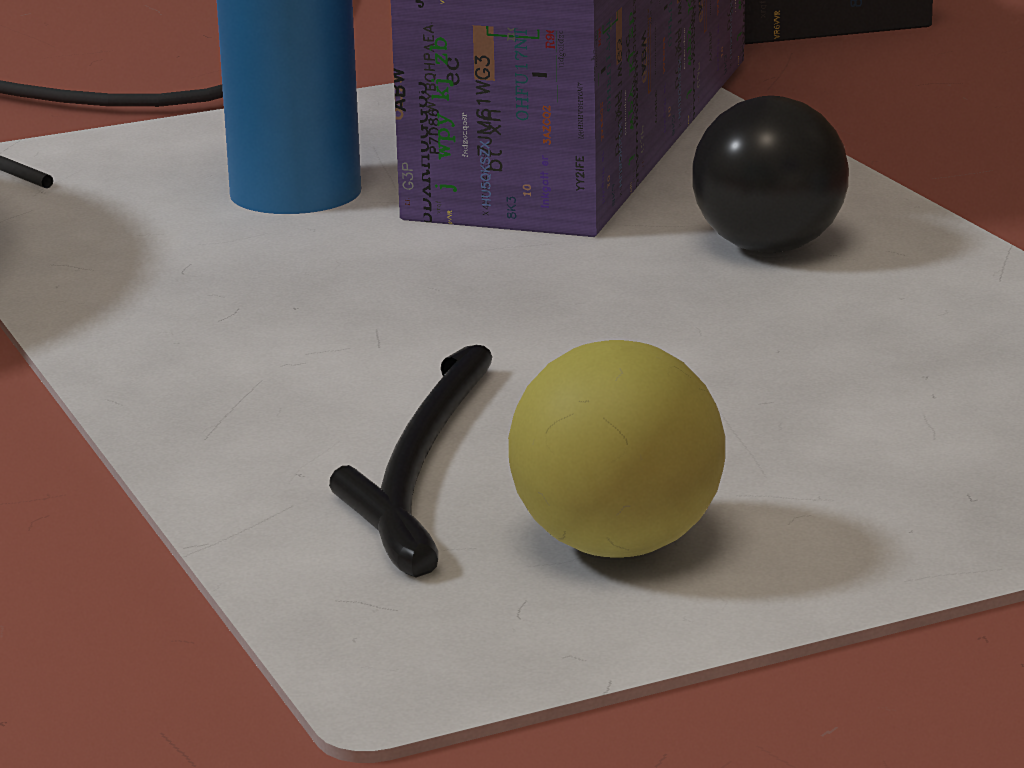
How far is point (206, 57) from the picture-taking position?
87.5cm

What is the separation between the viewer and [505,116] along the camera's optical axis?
2.288 feet

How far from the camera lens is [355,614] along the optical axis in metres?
0.515

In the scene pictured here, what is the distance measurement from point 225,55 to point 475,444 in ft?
0.590

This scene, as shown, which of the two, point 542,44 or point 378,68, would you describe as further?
point 378,68

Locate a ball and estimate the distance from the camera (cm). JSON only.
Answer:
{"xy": [616, 448], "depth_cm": 50.9}

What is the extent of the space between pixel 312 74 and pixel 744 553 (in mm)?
234

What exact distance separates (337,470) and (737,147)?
162mm

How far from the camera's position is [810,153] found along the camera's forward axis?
668 mm

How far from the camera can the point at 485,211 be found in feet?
2.329

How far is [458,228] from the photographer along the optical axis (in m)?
0.713

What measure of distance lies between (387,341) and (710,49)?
20.5cm

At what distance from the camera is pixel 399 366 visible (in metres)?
0.627

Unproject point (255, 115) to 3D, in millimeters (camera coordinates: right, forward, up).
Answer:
(-68, 717, 71)

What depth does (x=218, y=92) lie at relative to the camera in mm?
822

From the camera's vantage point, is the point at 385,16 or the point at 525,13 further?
the point at 385,16

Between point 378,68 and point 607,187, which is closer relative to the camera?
point 607,187

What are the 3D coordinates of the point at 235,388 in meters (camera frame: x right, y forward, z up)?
(-0.063, 0.617, -0.001)
